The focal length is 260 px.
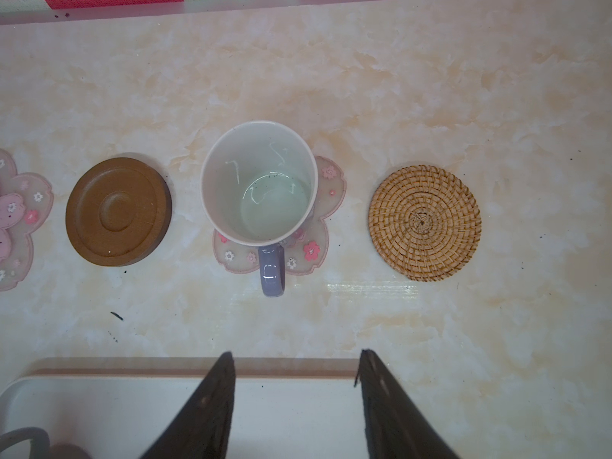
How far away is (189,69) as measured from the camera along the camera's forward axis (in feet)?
0.97

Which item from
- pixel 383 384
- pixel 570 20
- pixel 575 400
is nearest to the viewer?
pixel 383 384

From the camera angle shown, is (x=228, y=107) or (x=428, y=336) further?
(x=228, y=107)

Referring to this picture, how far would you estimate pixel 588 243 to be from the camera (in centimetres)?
26.4

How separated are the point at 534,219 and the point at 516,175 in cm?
4.5

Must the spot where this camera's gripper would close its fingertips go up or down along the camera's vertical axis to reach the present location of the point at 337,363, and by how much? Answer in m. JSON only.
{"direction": "down", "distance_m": 0.069}

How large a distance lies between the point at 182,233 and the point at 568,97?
17.13 inches

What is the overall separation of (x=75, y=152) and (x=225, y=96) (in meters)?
0.18

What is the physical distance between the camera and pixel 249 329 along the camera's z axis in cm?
25.2

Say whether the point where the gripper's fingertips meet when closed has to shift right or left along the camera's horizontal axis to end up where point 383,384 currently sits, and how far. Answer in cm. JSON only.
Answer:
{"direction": "right", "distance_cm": 2.8}

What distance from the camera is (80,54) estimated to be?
298mm

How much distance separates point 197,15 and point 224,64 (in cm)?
7.6

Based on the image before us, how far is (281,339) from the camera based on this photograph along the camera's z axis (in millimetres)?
251

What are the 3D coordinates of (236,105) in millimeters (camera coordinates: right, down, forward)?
(-80, -133, 288)

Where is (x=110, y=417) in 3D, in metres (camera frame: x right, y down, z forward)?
(-0.185, 0.165, 0.238)

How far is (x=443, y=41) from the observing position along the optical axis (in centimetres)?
29.7

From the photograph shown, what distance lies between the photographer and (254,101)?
28.9 centimetres

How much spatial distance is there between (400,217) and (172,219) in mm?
238

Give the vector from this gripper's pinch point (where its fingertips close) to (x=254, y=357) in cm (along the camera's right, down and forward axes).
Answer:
(-4.6, 6.6, 15.2)

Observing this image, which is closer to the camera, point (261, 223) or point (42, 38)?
point (261, 223)

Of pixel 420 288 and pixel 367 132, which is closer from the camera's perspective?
pixel 420 288

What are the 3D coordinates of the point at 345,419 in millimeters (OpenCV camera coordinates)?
(35, 160, 238)

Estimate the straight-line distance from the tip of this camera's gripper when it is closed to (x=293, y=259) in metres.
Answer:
0.17

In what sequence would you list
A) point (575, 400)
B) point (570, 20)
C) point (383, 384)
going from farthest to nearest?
1. point (570, 20)
2. point (575, 400)
3. point (383, 384)

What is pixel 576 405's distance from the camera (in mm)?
243

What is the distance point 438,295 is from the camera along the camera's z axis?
0.26 meters

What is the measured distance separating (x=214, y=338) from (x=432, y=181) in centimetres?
26.3
